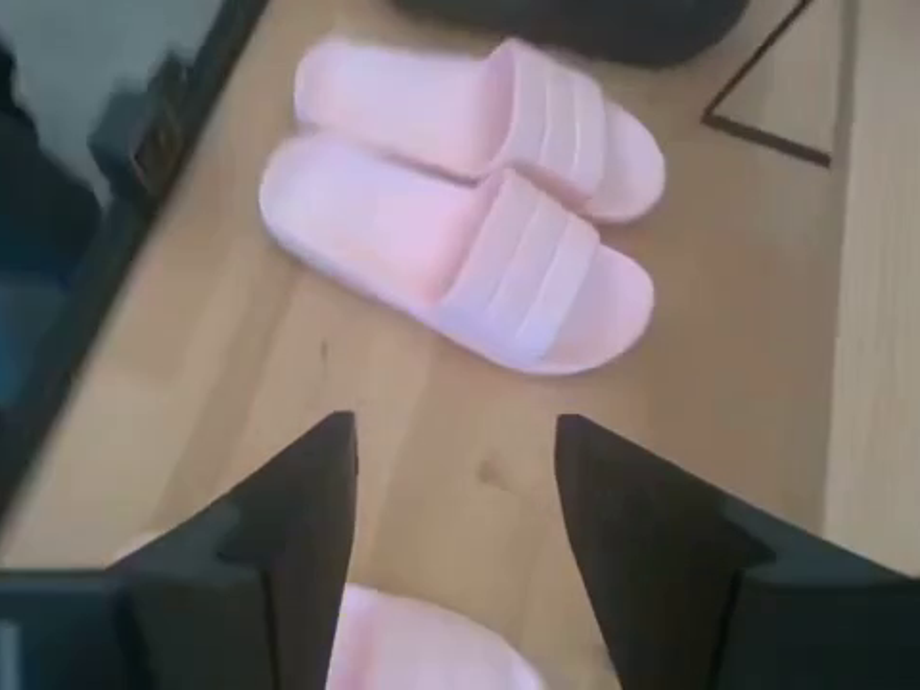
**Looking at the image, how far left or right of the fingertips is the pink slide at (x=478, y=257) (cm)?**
Right 2.9cm.

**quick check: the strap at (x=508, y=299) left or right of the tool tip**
Right.

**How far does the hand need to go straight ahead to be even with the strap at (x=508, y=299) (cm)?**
24.2cm.

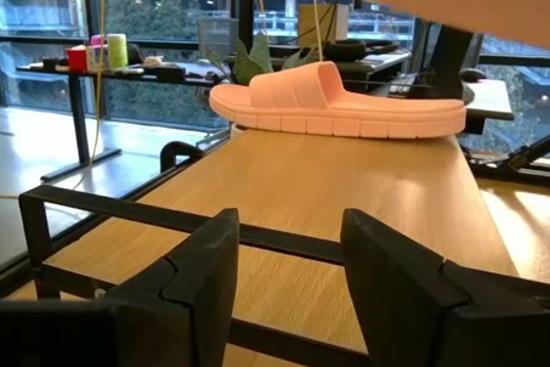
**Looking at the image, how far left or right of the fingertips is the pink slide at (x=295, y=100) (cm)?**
Right 2.5cm.

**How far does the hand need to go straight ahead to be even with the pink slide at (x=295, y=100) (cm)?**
27.8cm.

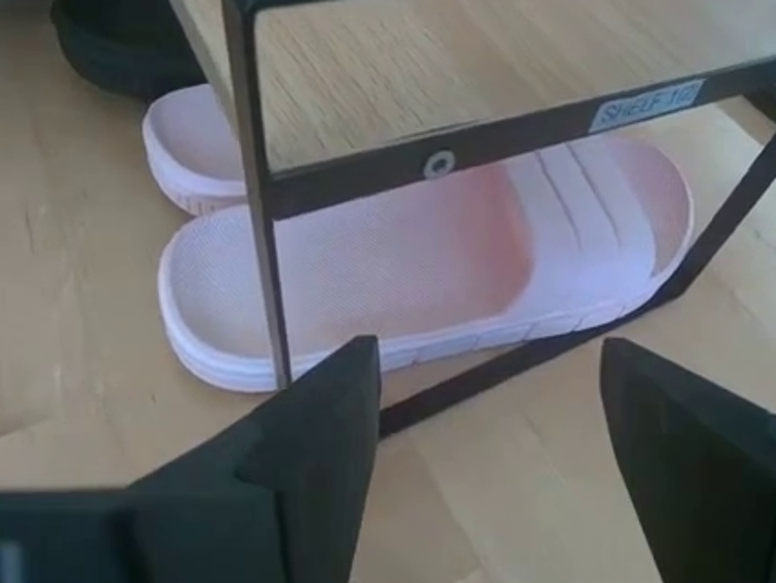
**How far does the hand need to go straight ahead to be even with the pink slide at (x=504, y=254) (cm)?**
14.4cm.

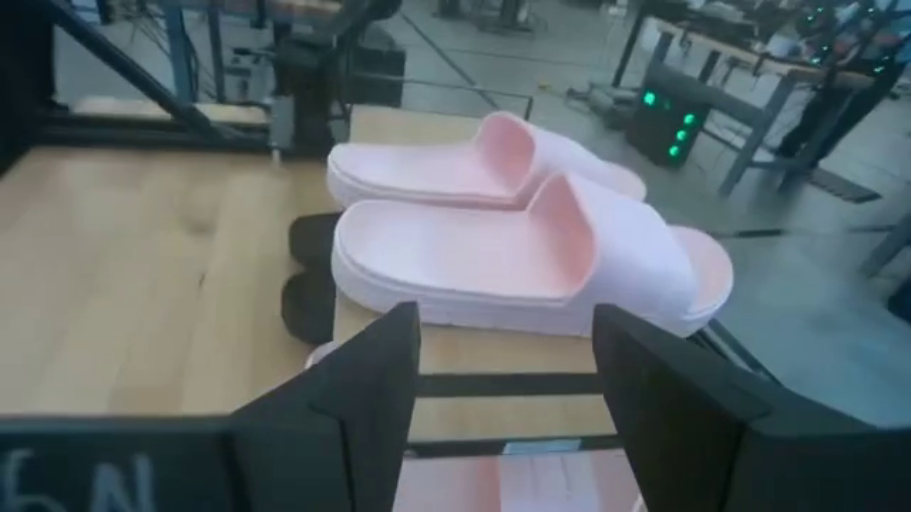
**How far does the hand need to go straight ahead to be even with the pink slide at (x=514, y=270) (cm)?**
14.5cm.

